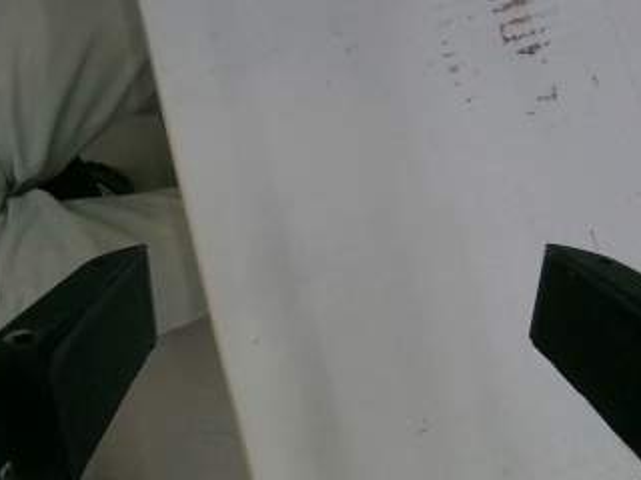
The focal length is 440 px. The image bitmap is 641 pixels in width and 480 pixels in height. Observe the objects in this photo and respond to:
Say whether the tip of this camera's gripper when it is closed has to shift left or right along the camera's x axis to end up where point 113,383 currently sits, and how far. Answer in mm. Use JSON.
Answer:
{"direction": "left", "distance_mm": 41}

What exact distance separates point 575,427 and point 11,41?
0.531 metres

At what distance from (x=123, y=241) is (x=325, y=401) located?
0.771 ft

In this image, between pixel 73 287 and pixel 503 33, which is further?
pixel 503 33

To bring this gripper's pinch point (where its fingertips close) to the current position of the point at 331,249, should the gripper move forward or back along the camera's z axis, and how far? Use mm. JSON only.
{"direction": "forward", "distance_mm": 145}

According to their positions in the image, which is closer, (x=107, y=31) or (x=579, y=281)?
(x=579, y=281)

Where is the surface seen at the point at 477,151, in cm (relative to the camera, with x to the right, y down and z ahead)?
(9.7, -5.6, 27.5)

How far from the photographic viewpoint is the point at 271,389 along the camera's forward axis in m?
0.244

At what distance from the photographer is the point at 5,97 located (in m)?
0.383

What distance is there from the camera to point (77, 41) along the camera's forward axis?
402 mm

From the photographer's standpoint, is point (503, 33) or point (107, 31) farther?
point (107, 31)

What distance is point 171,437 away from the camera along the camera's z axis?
2.680ft

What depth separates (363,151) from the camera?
268 mm

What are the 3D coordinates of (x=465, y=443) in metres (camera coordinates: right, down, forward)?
(0.083, 0.116, 0.251)

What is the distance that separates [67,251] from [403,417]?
0.985 feet

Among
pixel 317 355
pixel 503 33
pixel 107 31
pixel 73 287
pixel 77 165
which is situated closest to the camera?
pixel 73 287

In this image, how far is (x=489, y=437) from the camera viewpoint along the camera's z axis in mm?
253

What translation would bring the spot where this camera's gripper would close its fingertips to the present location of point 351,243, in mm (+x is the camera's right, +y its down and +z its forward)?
(14, -5, 147)

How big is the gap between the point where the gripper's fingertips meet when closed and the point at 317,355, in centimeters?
14.9

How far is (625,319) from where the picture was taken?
7.5 cm

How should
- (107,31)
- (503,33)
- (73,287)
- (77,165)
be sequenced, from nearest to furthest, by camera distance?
(73,287)
(503,33)
(107,31)
(77,165)

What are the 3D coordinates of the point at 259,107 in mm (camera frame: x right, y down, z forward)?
(-38, -82, 265)

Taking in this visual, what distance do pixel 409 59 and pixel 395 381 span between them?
7.82 inches

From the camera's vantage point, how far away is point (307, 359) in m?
0.248

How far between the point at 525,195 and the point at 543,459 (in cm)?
15.5

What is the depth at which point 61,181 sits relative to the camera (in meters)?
0.465

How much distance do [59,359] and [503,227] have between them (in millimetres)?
258
